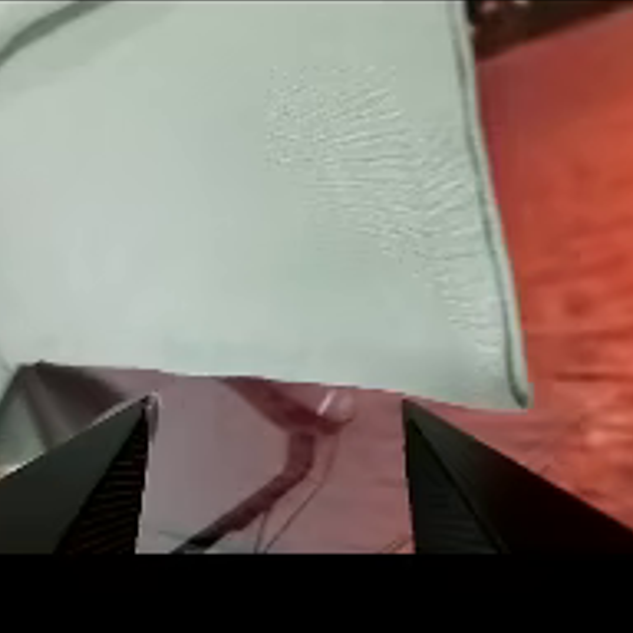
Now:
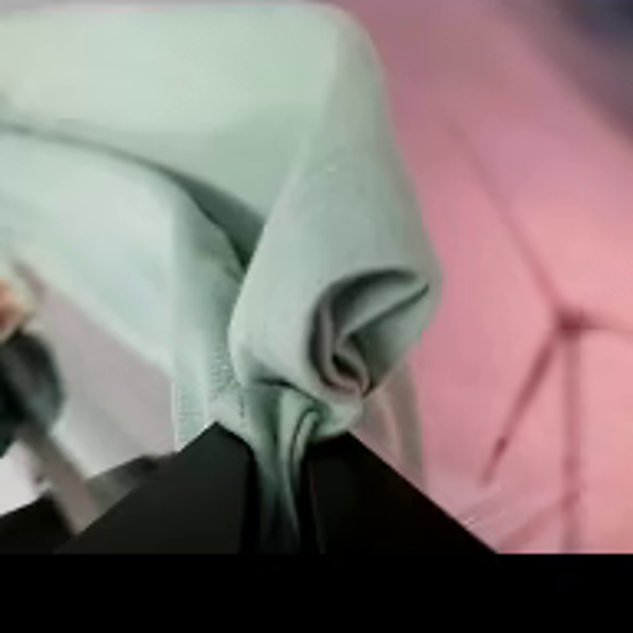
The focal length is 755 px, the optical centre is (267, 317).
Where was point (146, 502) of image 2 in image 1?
on the gripper
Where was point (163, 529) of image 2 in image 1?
on the gripper
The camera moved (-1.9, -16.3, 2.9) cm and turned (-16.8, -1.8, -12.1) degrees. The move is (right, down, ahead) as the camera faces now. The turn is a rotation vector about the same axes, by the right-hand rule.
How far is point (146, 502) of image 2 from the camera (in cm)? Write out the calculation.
Match in image 1: it moves with the camera, so can't triangulate
Estimated depth ≈ 13.5 cm
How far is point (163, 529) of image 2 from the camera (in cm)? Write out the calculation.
Match in image 1: it moves with the camera, so can't triangulate
Estimated depth ≈ 12.9 cm
